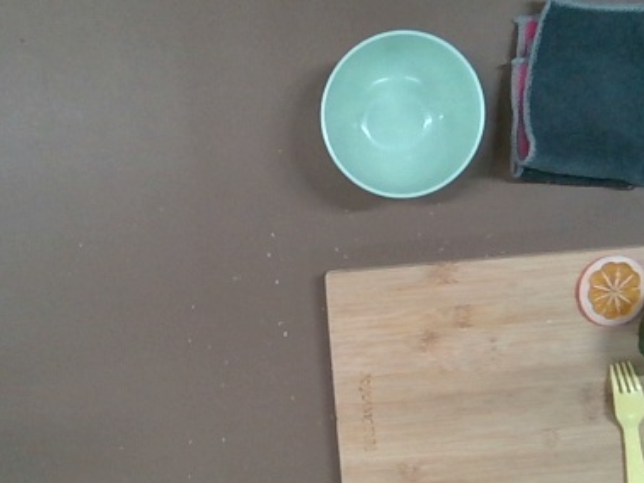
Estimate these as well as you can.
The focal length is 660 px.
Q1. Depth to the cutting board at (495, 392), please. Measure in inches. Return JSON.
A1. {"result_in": 21.4}

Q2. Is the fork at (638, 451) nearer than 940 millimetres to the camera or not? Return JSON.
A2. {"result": true}

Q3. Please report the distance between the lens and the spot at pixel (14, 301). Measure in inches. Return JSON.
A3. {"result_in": 21.5}

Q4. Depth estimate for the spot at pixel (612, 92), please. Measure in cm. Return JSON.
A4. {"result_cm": 51.4}

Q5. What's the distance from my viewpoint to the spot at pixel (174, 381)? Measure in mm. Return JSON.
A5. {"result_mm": 553}

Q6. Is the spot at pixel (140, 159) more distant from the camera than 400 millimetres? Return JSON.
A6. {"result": true}

